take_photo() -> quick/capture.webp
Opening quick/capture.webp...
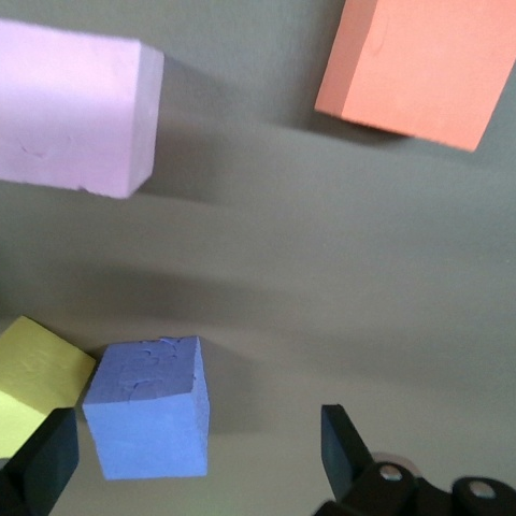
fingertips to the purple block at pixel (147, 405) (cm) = 7.1
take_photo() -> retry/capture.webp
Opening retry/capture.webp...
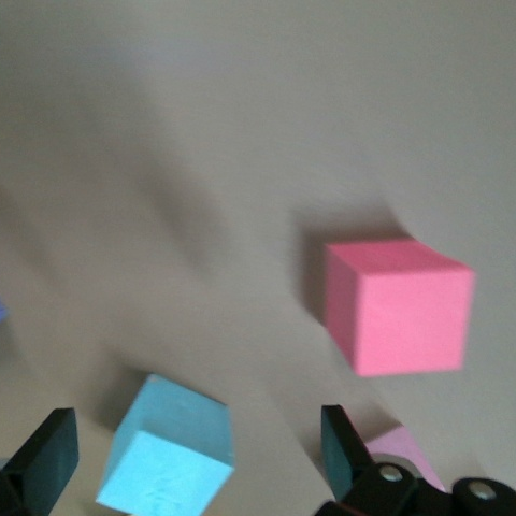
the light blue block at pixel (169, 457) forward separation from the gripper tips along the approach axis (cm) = 7.0
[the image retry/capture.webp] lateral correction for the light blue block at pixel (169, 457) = left
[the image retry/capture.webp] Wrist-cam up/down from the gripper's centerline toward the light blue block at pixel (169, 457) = down
